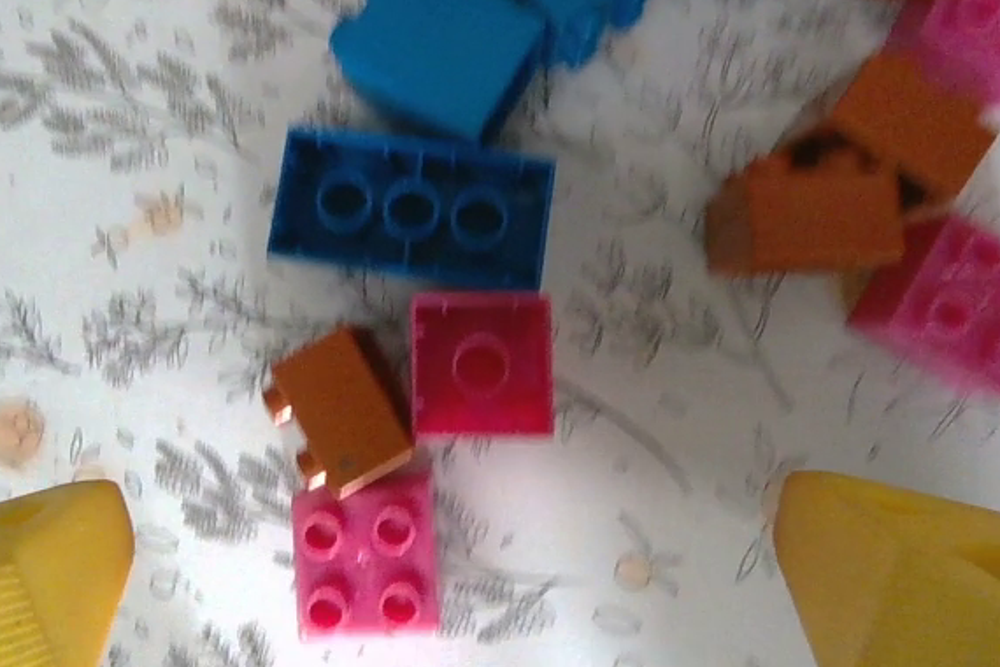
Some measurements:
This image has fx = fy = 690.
Prompt: Direction in the image for moving the magenta four-stud brick at (x=367, y=559) to the magenta one-stud brick at (x=481, y=362)? Answer up or down.
Response: up

Prompt: To get to the magenta four-stud brick at (x=367, y=559), what vertical direction in the photo does the orange-brown brick at (x=339, y=406) need to move in?
Response: down

Prompt: Please say whether the magenta four-stud brick at (x=367, y=559) is too wide for gripper fingers that open to 5.6 centimeters. Reply YES or NO.
Response: NO

Prompt: From what you can see, is the magenta one-stud brick at (x=481, y=362) narrow enough to fit between fingers opened to 2 centimeters? Reply YES or NO.
Response: NO

